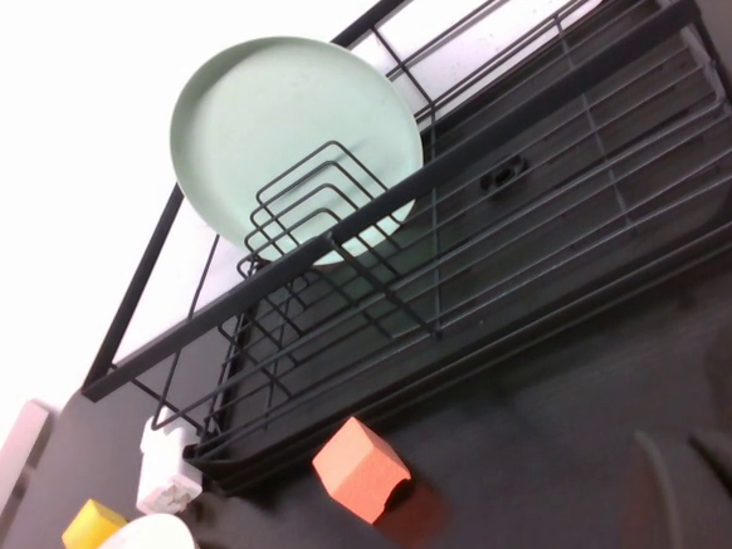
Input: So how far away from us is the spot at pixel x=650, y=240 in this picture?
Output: 43 cm or so.
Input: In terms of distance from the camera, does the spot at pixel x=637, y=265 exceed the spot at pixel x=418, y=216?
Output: No
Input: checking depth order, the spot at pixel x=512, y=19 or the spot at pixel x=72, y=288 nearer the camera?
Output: The spot at pixel x=512, y=19, by the look of it.
